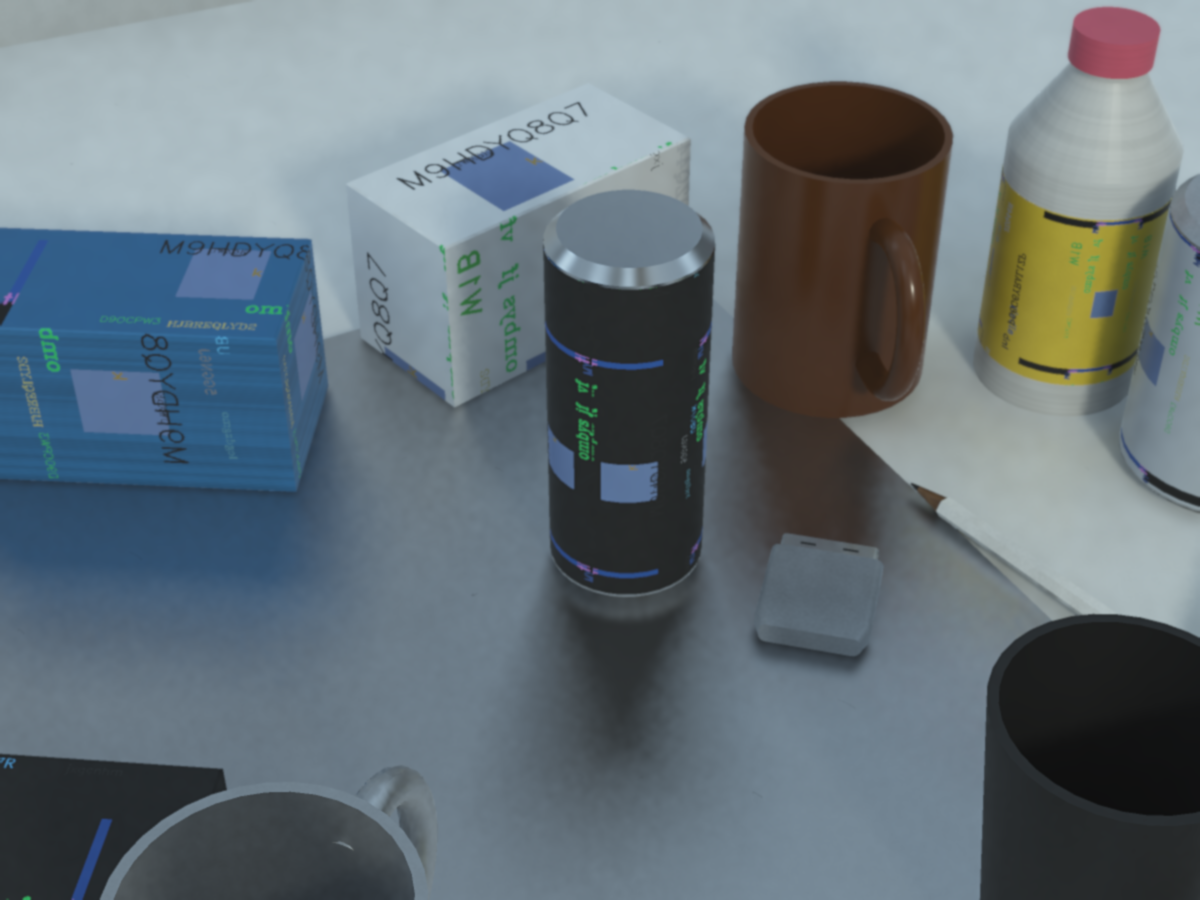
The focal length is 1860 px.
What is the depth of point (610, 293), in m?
0.555
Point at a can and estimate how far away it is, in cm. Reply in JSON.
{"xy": [627, 388], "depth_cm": 57.7}
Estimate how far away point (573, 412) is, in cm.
59.1
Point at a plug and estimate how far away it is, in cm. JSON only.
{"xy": [819, 595], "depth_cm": 62.5}
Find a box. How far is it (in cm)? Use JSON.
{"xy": [486, 230], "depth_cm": 68.5}
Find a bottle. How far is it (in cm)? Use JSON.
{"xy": [1079, 224], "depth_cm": 66.8}
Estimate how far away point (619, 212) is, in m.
0.578
